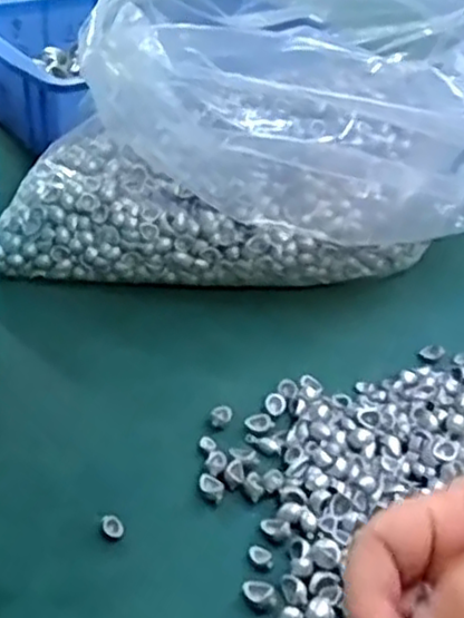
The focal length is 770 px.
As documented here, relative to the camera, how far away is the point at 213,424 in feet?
1.30

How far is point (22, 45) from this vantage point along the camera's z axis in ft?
2.27

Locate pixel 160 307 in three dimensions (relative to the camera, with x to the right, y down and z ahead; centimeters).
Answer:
(-4.5, -0.1, 47.4)

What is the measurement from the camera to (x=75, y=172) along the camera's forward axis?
0.47 m

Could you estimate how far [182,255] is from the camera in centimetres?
45.7

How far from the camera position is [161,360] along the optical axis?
43.8 cm

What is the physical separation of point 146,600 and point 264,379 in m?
0.14

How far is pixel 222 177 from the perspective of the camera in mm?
464

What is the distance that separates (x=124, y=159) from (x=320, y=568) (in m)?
0.27

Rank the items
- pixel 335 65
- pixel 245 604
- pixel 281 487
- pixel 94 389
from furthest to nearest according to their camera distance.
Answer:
pixel 335 65
pixel 94 389
pixel 281 487
pixel 245 604

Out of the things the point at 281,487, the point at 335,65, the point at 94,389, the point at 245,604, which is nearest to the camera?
the point at 245,604

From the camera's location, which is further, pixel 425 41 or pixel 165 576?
pixel 425 41

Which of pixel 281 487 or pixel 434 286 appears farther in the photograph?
pixel 434 286

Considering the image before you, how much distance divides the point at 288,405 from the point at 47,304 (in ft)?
0.52

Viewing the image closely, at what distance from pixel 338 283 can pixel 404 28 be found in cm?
18.5

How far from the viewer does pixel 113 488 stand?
36.1cm

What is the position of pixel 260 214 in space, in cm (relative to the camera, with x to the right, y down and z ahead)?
(1.7, -5.5, 44.5)

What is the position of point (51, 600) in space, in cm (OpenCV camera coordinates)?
(-7.2, 11.5, 31.6)

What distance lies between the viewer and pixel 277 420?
1.315 feet

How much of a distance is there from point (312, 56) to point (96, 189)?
0.17 meters

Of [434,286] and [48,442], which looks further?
[434,286]

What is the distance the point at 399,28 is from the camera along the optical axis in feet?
1.70
